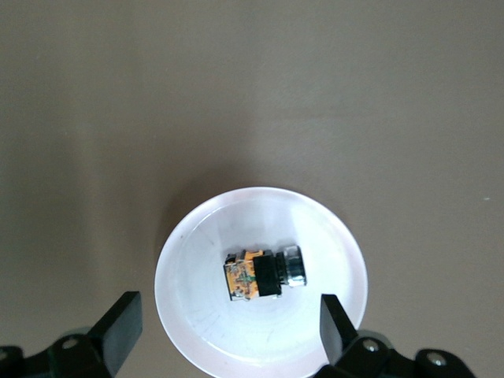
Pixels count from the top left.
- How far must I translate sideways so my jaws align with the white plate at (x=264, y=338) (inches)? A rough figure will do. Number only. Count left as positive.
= -1
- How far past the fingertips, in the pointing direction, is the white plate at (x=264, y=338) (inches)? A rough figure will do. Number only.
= 4
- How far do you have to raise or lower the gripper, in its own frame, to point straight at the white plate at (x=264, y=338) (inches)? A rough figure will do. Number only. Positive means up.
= -4
